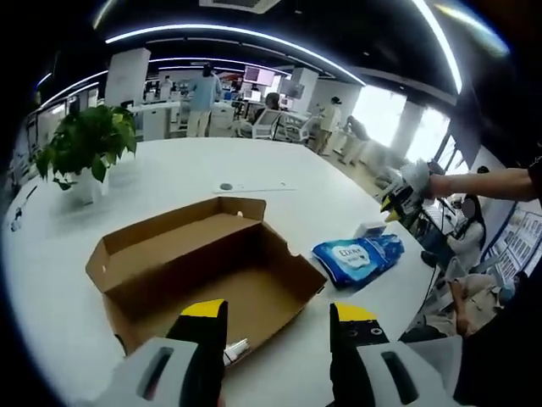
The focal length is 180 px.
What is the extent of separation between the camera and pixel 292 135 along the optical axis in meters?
2.908

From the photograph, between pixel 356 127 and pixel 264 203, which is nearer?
pixel 264 203

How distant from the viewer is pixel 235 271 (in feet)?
1.041

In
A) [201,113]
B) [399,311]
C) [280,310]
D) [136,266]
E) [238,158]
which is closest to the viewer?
[136,266]

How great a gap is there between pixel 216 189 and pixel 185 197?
10.2 cm

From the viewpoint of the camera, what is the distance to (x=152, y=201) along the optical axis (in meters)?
0.403

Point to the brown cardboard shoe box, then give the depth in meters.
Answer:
(212, 272), 0.289 meters

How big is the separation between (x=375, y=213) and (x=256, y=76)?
116.92 inches

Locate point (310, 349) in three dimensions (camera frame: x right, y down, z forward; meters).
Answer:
(0.053, 0.214, 0.235)

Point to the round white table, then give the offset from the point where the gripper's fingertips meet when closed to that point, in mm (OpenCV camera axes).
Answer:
[271, 170], offset (-26, -252, 587)

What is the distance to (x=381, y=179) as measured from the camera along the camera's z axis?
212.7 cm

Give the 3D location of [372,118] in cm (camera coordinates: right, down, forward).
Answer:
(245.1, -265.7, 363.4)

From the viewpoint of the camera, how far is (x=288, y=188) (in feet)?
2.056

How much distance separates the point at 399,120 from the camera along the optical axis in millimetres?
3104

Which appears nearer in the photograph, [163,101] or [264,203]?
[264,203]

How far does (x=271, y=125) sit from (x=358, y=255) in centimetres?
251.9

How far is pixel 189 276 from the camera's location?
0.250 meters

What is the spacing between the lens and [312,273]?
0.268 metres

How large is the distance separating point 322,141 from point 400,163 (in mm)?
2139

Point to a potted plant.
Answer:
(85, 148)
